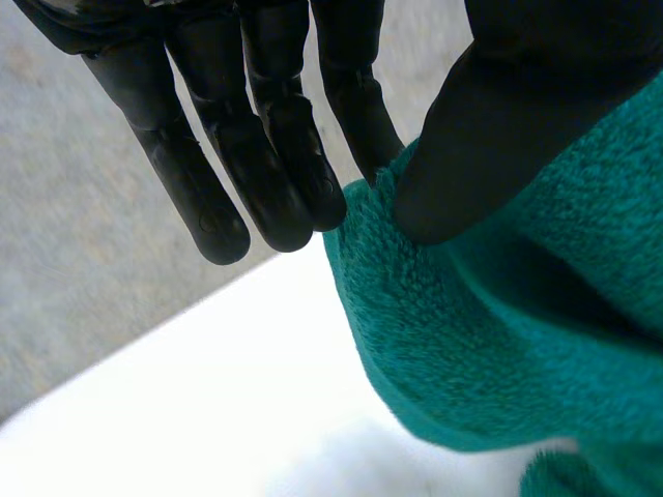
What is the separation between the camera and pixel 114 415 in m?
0.46

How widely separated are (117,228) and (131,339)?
7.00 inches

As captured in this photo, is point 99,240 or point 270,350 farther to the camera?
point 99,240

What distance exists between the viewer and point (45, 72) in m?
0.53

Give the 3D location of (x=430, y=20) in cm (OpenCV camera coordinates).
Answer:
(18.3, -43.3, 75.3)

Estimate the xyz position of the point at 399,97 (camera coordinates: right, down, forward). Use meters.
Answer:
(0.125, -0.288, 0.757)

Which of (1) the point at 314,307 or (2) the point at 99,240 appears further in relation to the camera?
(2) the point at 99,240

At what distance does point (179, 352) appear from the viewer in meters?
0.53

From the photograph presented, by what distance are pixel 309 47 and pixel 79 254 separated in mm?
483

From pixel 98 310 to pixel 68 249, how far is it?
0.10 meters

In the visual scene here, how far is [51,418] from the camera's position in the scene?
524 mm

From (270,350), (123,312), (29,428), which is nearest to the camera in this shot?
(270,350)

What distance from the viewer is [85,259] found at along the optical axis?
0.59 meters

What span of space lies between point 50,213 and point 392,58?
0.61m

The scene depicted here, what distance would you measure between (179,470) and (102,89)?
0.51m

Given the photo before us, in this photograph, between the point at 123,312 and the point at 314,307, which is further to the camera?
the point at 123,312

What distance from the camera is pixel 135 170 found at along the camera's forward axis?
60.0 centimetres

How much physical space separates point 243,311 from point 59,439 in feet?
0.83

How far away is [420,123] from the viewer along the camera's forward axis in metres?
0.79

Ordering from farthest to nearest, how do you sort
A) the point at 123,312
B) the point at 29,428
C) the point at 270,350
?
the point at 123,312
the point at 29,428
the point at 270,350

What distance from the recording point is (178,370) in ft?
1.60

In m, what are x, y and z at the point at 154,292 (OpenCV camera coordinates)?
(-0.283, 0.065, 0.645)

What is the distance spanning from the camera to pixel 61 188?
565 mm
